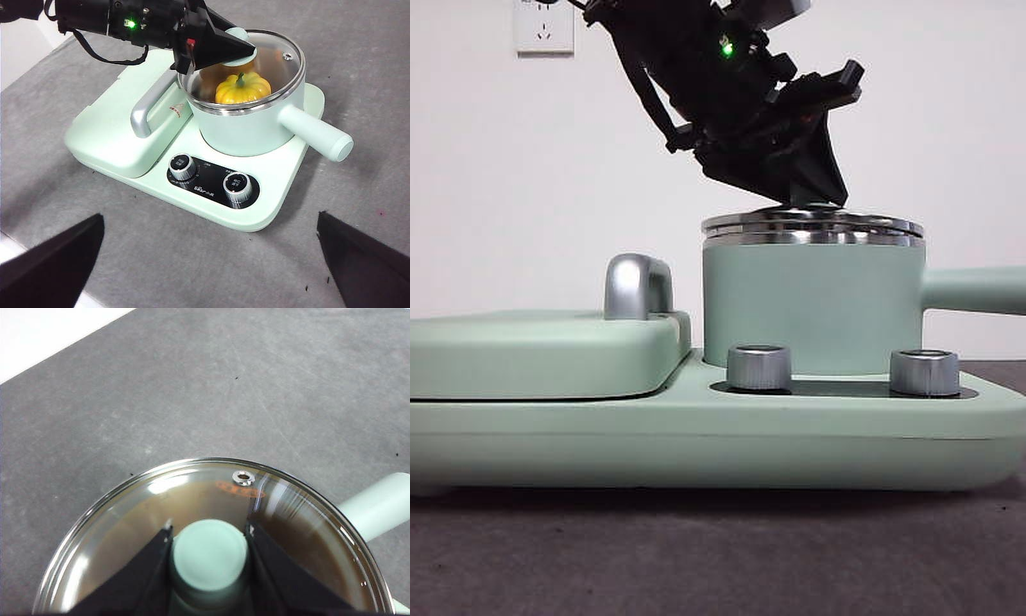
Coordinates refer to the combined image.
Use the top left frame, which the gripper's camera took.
> Teleop check: in the wrist view, should I jog up or down to line up with the pumpkin located at 243,88, and how far (m)?
up by 0.011
> If the gripper were to line up with the pumpkin located at 243,88, would it shift left or right?
right
> If you want to line up with the steamer located at 243,131, is it a left or a right move?
right
> Teleop check — nudging the hand 0.1 m forward, would it still be short of the steamer located at 243,131?
yes
> Along the approach axis only, how far from the fingertips to the pumpkin located at 243,88 (m)?
0.299
